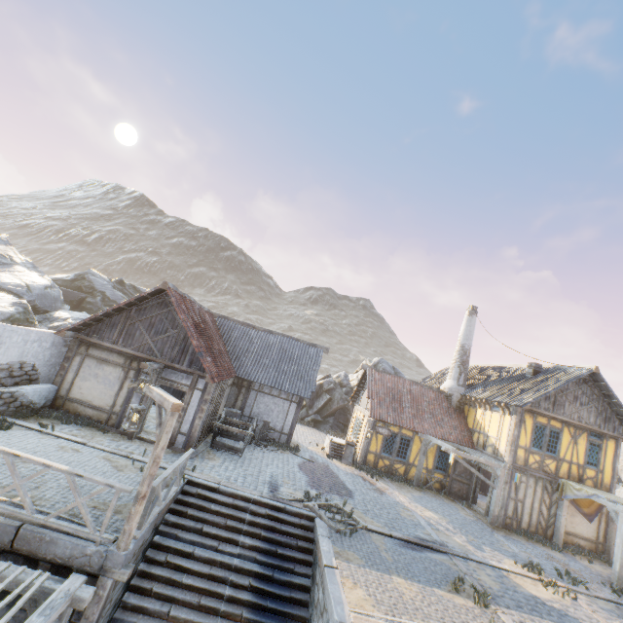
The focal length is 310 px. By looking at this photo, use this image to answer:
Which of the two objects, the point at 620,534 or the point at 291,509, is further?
the point at 620,534

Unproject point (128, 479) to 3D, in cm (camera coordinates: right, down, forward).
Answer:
(-524, 482, 895)

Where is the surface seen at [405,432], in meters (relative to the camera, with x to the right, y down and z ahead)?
(5.57, 7.19, 18.48)

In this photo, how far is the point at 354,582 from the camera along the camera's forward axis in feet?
24.8

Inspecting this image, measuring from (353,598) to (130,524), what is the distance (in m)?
5.13

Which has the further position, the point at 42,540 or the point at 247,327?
the point at 247,327

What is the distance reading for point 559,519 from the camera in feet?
49.6

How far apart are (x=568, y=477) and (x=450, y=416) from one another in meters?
6.10

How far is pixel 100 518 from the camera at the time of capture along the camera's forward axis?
697 centimetres

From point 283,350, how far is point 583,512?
17345mm

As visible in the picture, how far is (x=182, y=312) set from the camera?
39.5ft

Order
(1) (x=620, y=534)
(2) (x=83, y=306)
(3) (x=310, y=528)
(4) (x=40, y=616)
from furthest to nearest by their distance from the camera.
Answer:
1. (2) (x=83, y=306)
2. (1) (x=620, y=534)
3. (3) (x=310, y=528)
4. (4) (x=40, y=616)

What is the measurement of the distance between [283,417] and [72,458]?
10.3 m

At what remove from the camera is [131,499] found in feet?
26.3

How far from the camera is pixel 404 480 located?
706 inches

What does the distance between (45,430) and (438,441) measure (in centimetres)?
1712

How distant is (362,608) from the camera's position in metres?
6.77

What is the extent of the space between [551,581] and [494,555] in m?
1.69

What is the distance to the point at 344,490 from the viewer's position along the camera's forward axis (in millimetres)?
13570

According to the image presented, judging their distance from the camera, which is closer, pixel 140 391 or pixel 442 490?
pixel 140 391

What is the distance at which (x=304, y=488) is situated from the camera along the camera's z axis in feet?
40.6

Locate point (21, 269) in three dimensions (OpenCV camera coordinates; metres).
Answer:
(-20.32, -2.97, 21.86)

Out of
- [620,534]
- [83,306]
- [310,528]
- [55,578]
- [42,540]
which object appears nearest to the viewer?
[55,578]
